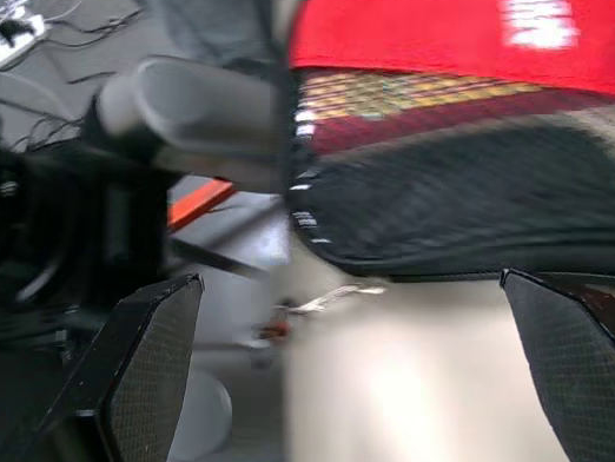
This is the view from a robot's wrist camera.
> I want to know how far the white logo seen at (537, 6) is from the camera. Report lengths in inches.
Maybe 6.3 inches.
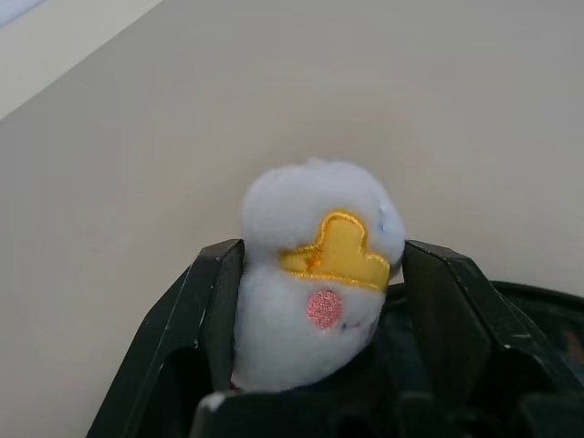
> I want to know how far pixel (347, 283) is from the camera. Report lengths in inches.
Maybe 3.3 inches.
